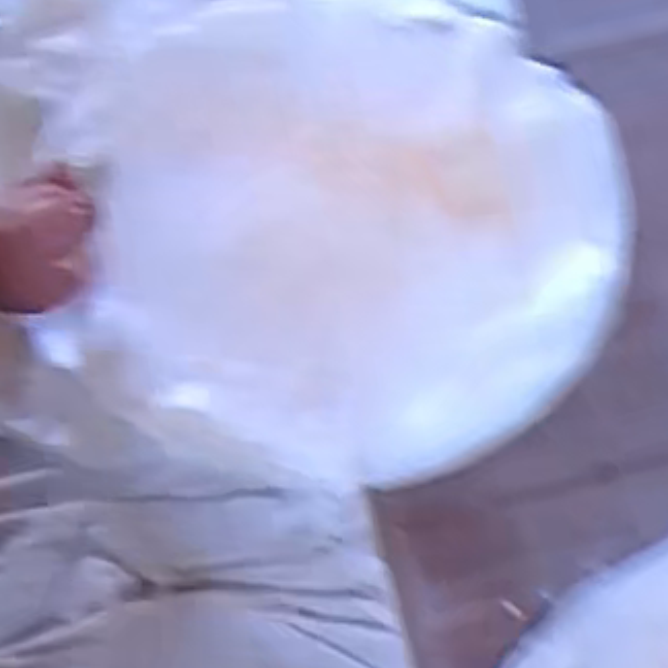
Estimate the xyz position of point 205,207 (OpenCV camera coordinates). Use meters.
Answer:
(-0.083, -0.082, 0.848)

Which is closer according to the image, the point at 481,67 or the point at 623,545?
the point at 623,545

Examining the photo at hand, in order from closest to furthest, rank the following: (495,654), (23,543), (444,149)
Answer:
(495,654)
(23,543)
(444,149)

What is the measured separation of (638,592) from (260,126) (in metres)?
0.419

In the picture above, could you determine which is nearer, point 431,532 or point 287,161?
point 431,532

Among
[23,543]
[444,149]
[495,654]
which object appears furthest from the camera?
[444,149]

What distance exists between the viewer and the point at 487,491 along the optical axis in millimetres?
754

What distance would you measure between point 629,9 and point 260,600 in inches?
20.62

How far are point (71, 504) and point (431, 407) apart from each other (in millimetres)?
227

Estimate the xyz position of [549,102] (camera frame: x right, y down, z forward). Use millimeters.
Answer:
(149, -160, 882)

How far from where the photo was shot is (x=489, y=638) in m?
0.706

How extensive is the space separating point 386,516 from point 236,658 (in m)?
0.117

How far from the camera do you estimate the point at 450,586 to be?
0.726 meters

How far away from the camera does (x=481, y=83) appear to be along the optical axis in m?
0.914

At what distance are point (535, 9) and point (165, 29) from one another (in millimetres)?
274

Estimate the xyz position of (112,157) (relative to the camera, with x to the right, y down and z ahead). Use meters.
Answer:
(-0.150, -0.120, 0.893)

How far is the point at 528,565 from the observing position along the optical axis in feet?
2.401

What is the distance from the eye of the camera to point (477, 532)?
743 mm

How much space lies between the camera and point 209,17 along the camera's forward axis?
0.982 m

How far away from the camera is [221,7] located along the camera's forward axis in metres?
0.982

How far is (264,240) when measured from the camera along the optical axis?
0.825 meters

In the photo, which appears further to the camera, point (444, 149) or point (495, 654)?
point (444, 149)

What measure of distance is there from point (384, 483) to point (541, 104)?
30.2cm
